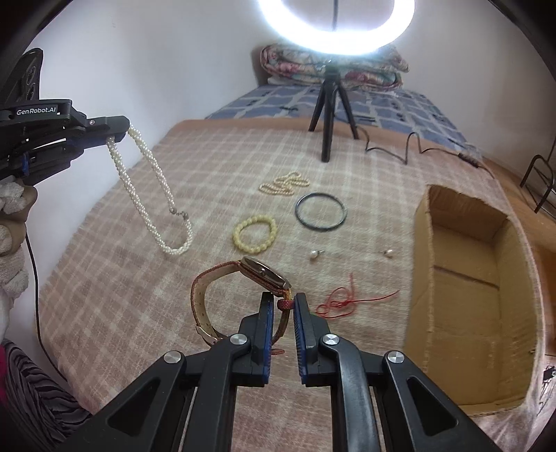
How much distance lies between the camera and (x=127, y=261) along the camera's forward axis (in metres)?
0.26

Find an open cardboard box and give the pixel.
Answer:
(472, 299)

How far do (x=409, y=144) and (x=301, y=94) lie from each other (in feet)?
1.88

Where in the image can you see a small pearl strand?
(285, 183)

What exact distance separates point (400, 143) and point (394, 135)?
0.04m

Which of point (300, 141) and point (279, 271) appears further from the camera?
point (300, 141)

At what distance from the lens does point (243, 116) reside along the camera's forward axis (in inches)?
24.01

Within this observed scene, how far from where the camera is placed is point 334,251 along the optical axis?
24.9 cm

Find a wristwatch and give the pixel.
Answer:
[243, 281]

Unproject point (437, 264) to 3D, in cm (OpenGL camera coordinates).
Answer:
(19.6, -2.8, -21.3)

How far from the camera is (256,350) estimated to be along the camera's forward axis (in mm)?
71

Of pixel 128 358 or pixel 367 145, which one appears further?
pixel 367 145

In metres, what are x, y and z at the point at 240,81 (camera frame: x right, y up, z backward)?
(-0.191, 0.773, -0.809)

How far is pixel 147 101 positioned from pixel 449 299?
2.550 feet

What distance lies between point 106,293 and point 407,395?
0.35 m

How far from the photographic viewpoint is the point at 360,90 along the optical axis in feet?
2.70

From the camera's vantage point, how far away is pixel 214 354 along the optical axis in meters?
0.07

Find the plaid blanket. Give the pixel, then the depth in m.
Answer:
(139, 278), 0.246 m

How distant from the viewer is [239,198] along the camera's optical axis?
322 millimetres

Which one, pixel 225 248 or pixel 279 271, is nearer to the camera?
pixel 279 271

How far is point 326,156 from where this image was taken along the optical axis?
37.4 cm

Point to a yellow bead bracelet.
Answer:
[255, 232]

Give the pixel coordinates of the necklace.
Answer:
(149, 194)
